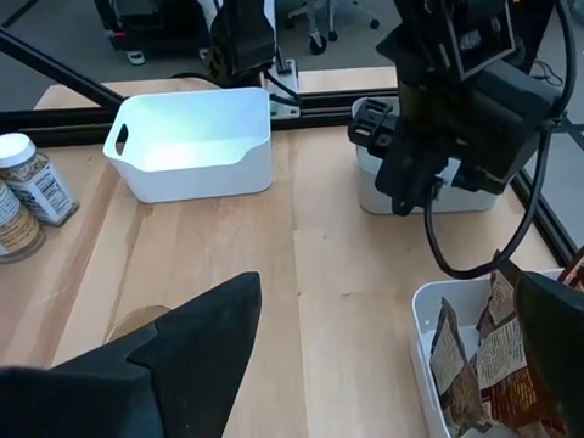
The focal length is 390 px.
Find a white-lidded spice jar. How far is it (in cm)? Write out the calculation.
Position in the image: (24, 168)
Edge pixels: (14, 191), (49, 161)
Size in pixels = √((49 - 14)² + (191 - 161)²) = 46 px
Real size ≈ 4.8 cm
Depth = focal length × real size / size in pixels = 390 × 4.8 / 46 = 40.7 cm
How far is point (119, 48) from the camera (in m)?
2.52
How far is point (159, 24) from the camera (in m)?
2.52
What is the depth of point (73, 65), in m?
2.45
